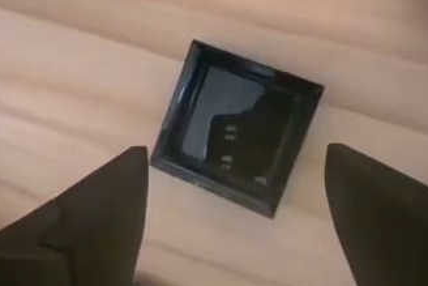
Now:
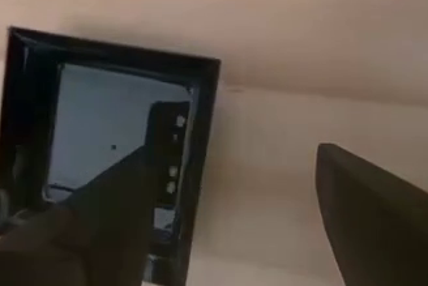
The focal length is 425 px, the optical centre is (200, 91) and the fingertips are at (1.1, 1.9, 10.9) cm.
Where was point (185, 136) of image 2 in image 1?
[286, 128]
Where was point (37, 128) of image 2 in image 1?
[187, 106]
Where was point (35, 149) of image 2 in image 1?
[183, 118]
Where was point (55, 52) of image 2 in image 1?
[209, 58]
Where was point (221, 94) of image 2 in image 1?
[319, 107]
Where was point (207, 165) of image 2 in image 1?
[303, 149]
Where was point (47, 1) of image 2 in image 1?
[212, 26]
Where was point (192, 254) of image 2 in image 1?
[282, 200]
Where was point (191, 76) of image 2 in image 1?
[299, 92]
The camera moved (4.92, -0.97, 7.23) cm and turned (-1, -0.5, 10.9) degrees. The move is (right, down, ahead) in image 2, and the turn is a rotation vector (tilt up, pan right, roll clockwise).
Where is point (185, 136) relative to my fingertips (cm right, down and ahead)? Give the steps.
Match in image 1: (286, 128)
Lens distortion: small
Without the rotation = (286, 128) rotated by (1, 0.5, -10.9) degrees = (295, 103)
Parallax in x = 295 − 185 = 110 px
Pixels from centre = 295 − 200 = 95 px
Depth = (focal length × move right − pixels from centre × move ahead) / parallax = (425 × 4.92 − 95 × 7.23) / 110 = (2091 − 686.85) / 110 = 1404.15 / 110 = 12.8 cm
Right of the camera = (x − centre x) × depth / focal length = (185 − 200) × 12.8 / 425 = -0.5 cm
Down from the camera = (y − centre y) × depth / focal length = (136 − 91) × 12.8 / 425 = 1.4 cm
Offset = (right, down, depth) − fingertips = (-0.5, 1.4, 12.8) − (1.1, 1.9, 10.9) = (-1.6, -0.5, 1.9) cm
Is that point where the fingertips would close? no
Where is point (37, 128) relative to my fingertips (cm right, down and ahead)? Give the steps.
Match in image 1: (187, 106)
Lens distortion: small
Without the rotation = (187, 106) rotated by (1, 0.5, -10.9) degrees = (193, 100)
Parallax in x = 193 − 37 = 156 px
Pixels from centre = 193 − 200 = -7 px
Depth = (focal length × move right − pixels from centre × move ahead) / parallax = (425 × 4.92 − (-7) × 7.23) / 156 = (2091 − (-50.61)) / 156 = 2141.61 / 156 = 13.7 cm
Right of the camera = (x − centre x) × depth / focal length = (37 − 200) × 13.7 / 425 = -5.3 cm
Down from the camera = (y − centre y) × depth / focal length = (128 − 91) × 13.7 / 425 = 1.2 cm
Offset = (right, down, depth) − fingertips = (-5.3, 1.2, 13.7) − (1.1, 1.9, 10.9) = (-6.4, -0.7, 2.8) cm
Is that point where the fingertips would close? no
